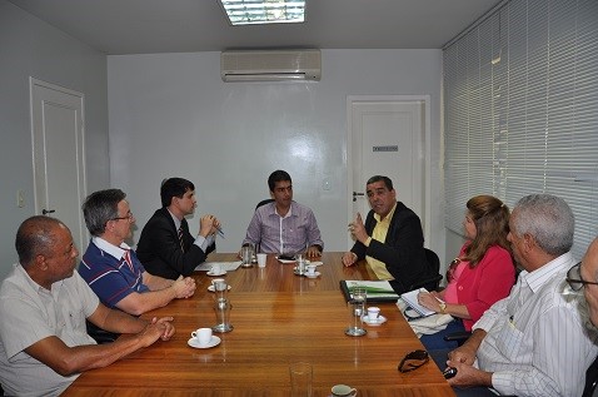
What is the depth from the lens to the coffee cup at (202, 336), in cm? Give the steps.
Edge pixels: (192, 335), (212, 335)
Real span across the line of sight: about 7.3 cm
Span in the image = 212 - 192 = 20 px
Focal length: about 490 px
Distance from the camera = focal length * real span / span in the image = 490 * 7.3 / 20 = 178.8 cm
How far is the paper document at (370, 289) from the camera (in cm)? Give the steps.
Edge pixels: (341, 292), (396, 292)
Real span across the line of sight: about 28.1 cm
Span in the image = 396 - 341 = 55 px
Distance from the camera = focal length * real span / span in the image = 490 * 28.1 / 55 = 250.3 cm
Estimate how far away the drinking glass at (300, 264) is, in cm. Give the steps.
Edge pixels: (301, 253), (299, 275)
Real span across the line of sight: about 13.2 cm
Span in the image = sqrt((301 - 299)^2 + (275 - 253)^2) = 22 px
Distance from the camera = focal length * real span / span in the image = 490 * 13.2 / 22 = 294.0 cm
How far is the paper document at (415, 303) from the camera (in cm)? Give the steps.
Edge pixels: (413, 290), (423, 316)
Real span across the line of sight: about 15.4 cm
Span in the image = sqrt((423 - 413)^2 + (316 - 290)^2) = 28 px
Distance from the camera = focal length * real span / span in the image = 490 * 15.4 / 28 = 269.5 cm
